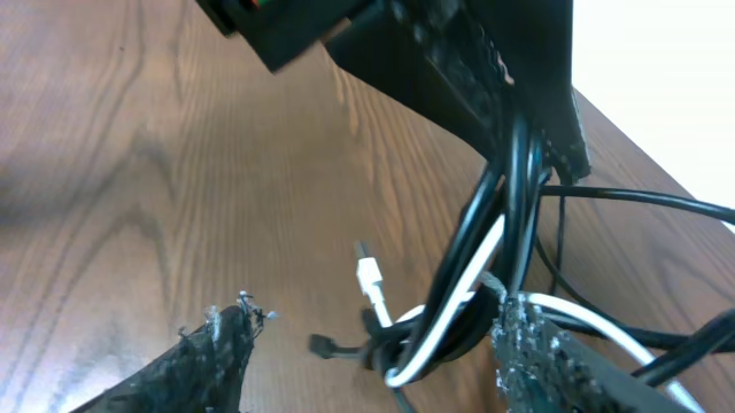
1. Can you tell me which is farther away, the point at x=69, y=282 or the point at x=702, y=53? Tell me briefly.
The farther one is the point at x=702, y=53.
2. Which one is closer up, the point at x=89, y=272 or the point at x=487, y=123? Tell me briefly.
That's the point at x=487, y=123.
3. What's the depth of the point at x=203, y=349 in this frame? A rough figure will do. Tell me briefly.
It's 71mm away.
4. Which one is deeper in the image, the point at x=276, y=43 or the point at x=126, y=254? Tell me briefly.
The point at x=126, y=254 is deeper.
